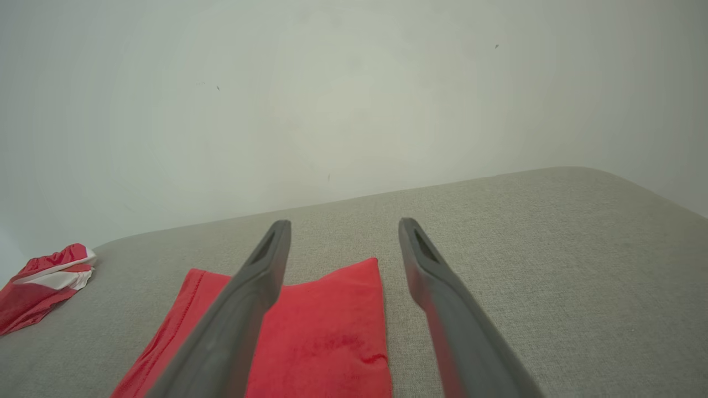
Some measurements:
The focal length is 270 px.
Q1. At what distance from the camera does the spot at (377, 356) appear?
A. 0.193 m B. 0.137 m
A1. A

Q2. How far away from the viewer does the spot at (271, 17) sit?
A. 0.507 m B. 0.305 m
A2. A

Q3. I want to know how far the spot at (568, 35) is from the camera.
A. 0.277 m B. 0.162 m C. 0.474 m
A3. C

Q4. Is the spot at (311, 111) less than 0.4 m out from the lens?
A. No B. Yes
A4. A

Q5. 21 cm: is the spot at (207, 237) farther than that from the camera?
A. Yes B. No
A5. A

